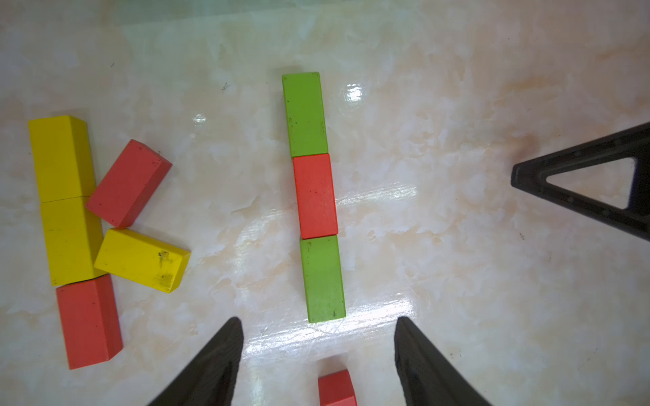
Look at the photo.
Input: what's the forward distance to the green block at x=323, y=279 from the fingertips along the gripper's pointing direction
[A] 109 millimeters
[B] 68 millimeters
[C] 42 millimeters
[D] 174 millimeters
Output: [B] 68 millimeters
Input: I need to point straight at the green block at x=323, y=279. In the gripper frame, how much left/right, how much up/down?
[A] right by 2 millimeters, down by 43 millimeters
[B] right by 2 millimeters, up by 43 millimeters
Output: [A] right by 2 millimeters, down by 43 millimeters
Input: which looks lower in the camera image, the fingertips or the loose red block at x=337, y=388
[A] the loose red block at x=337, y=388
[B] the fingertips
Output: [A] the loose red block at x=337, y=388
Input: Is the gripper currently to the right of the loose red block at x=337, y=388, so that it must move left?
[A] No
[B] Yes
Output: [A] No
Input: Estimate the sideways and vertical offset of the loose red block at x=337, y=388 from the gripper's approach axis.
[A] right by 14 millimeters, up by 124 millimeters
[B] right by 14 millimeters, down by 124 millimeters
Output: [B] right by 14 millimeters, down by 124 millimeters
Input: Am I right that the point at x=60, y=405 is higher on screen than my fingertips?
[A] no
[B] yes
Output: [A] no
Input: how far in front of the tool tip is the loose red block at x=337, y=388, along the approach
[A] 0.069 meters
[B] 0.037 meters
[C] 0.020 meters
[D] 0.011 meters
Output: [B] 0.037 meters
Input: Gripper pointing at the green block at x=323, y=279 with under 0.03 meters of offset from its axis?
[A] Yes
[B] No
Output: [B] No
